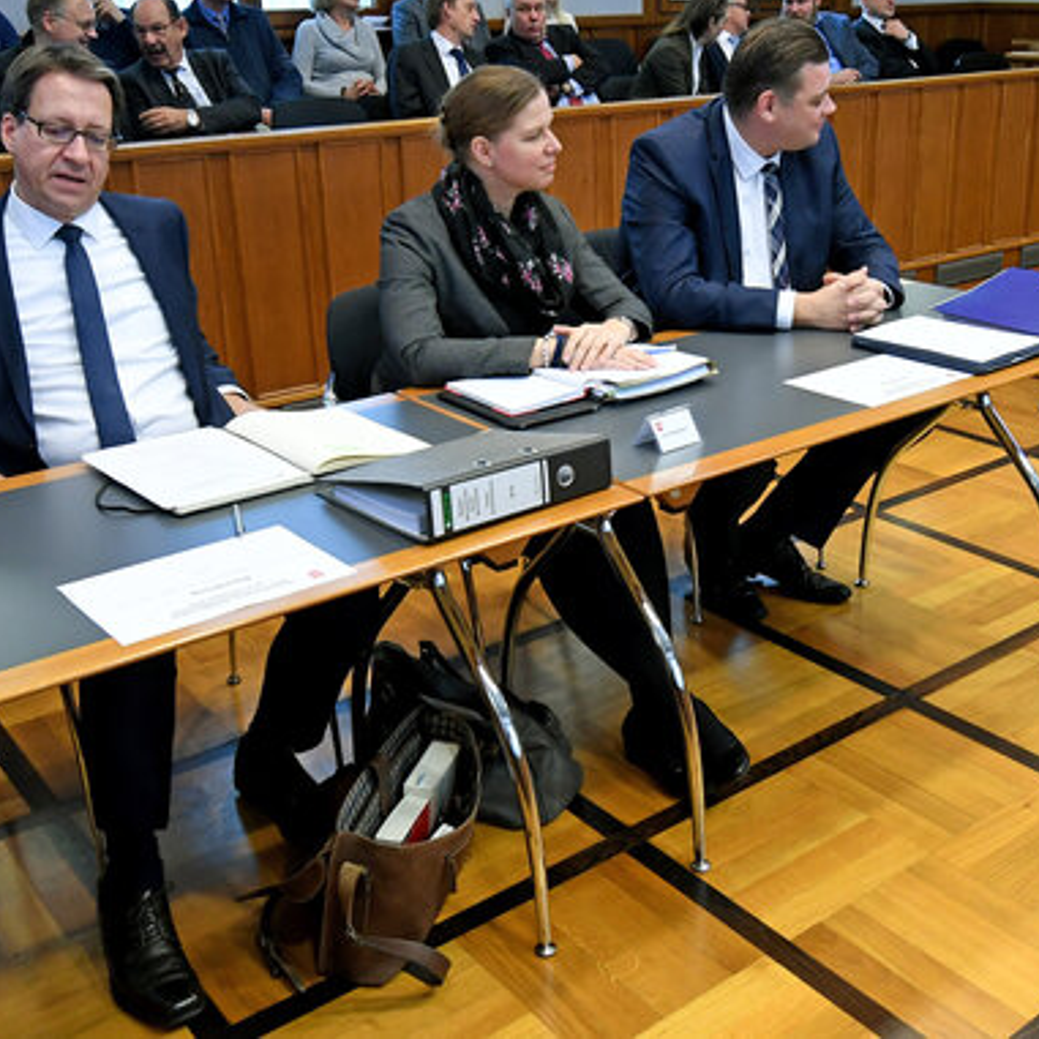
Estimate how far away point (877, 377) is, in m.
2.285
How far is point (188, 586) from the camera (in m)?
1.558
